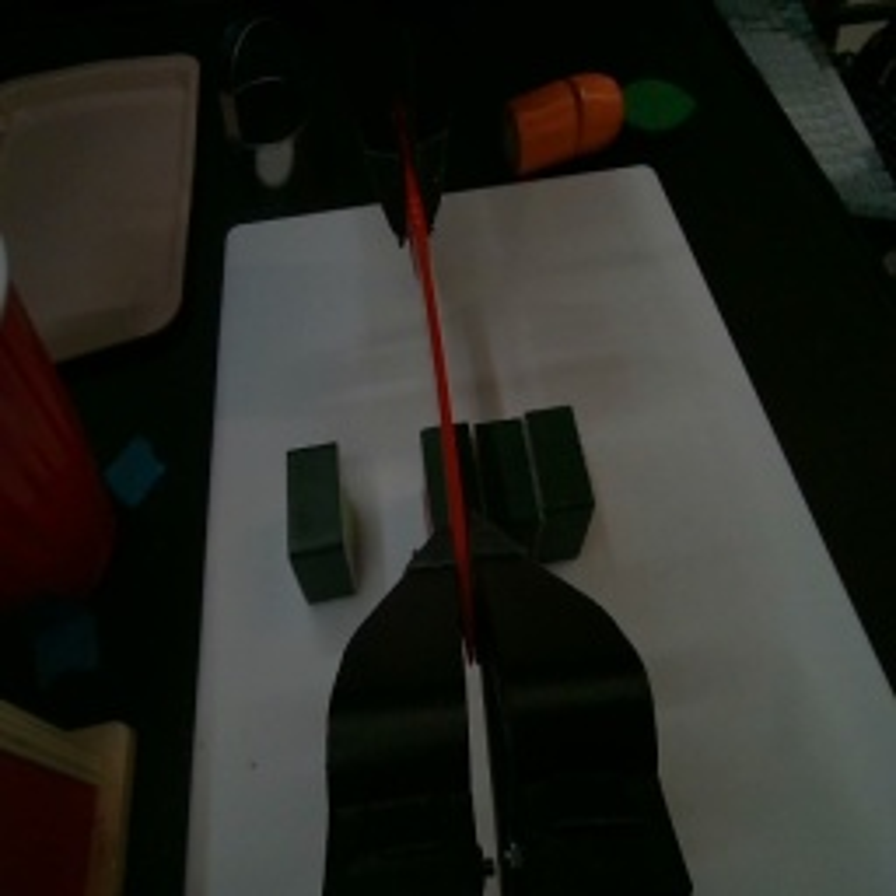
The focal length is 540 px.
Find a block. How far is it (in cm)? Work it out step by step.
Pixel: (320, 523)
Edge pixels: (288, 521), (348, 521)
Size in pixels = 348 - 288 = 60 px
Actual size ≈ 2.3 cm
Distance = focal length · actual size / size in pixels = 540 · 2.3 / 60 = 20.7 cm
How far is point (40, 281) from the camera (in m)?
0.32
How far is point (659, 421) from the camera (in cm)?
26.0
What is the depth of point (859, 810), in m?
0.19
